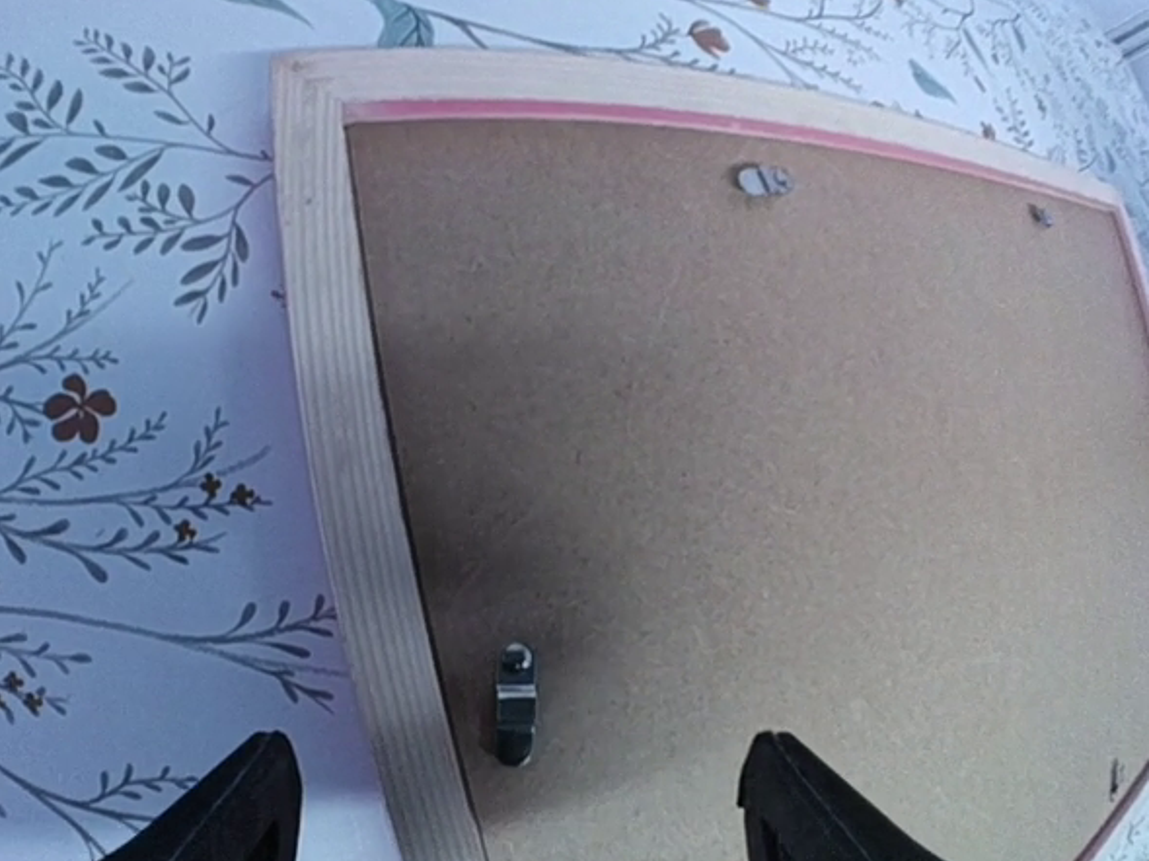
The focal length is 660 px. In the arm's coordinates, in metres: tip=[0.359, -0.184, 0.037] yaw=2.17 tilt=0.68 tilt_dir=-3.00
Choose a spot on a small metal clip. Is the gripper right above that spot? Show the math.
Small metal clip: at (515, 671)
Going straight down, the gripper lands at: (474, 727)
Error right in the picture ≈ 0.009 m
Error up in the picture ≈ 0.011 m
Picture right, in the arm's axes = (cos(yaw), sin(yaw)) = (cos(2.17), sin(2.17)) = (-0.564, 0.826)
Picture up, in the arm's axes = (-sin(yaw), cos(yaw)) = (-0.826, -0.564)
Move = error right × picture right + error up × picture up = 0.009 × (-0.564, 0.826) + 0.011 × (-0.826, -0.564) = (-0.014, 0.001) m
Goal = tip + move = (0.359, -0.184) + (-0.014, 0.001) = (0.345, -0.183) m
Distance to move = √((-0.014)² + 0.001²) = 0.014 m
Lined up (within 0.02 m)? 0.014 < 0.02, so yes
